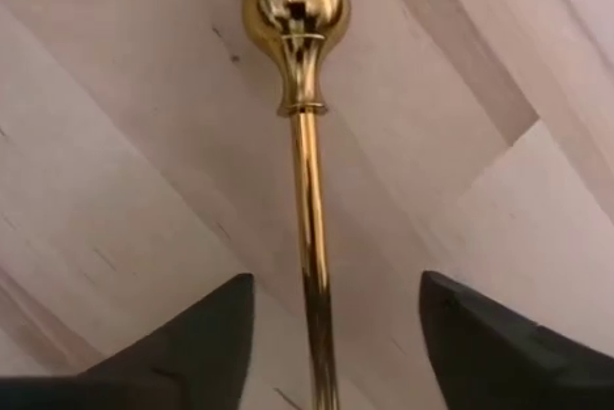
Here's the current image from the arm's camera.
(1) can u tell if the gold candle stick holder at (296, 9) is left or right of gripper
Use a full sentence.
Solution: Relative to my fingers, the gold candle stick holder at (296, 9) is on my left.
